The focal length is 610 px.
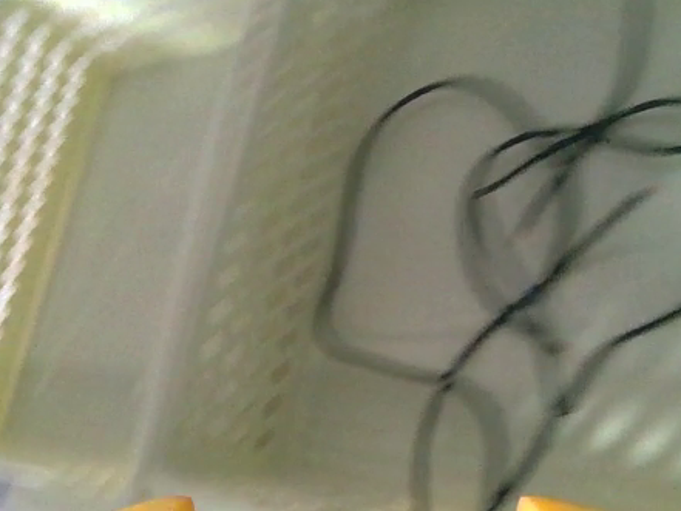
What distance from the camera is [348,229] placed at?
301 mm

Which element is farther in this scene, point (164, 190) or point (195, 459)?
point (164, 190)

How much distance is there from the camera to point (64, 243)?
15.62 inches

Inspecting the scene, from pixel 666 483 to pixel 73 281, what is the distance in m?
0.337

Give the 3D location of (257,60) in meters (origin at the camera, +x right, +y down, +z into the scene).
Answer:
(-0.034, -0.079, 0.255)

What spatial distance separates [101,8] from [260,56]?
0.188 metres

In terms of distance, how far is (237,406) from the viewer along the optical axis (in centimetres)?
24.1

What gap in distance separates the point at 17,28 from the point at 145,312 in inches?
7.91

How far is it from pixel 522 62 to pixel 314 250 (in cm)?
13.3

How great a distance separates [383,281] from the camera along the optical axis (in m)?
0.282

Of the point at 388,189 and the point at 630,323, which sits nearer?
the point at 630,323

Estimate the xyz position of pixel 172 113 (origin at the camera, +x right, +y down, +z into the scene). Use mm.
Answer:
(-107, -90, 395)

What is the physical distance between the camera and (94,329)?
0.355 m

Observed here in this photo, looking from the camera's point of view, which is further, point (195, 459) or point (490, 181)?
point (490, 181)

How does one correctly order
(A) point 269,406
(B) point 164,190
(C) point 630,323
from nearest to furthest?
(C) point 630,323 → (A) point 269,406 → (B) point 164,190

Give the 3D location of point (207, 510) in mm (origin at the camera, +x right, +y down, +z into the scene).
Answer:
(-42, 81, 188)

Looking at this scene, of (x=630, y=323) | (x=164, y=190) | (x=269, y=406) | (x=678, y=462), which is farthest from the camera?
(x=164, y=190)

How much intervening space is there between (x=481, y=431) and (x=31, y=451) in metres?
0.260

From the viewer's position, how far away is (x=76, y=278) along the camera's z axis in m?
0.379

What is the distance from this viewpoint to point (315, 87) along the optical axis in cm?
28.5

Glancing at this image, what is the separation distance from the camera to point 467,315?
258mm

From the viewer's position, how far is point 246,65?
0.839 ft

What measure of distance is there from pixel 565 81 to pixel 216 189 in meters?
0.164
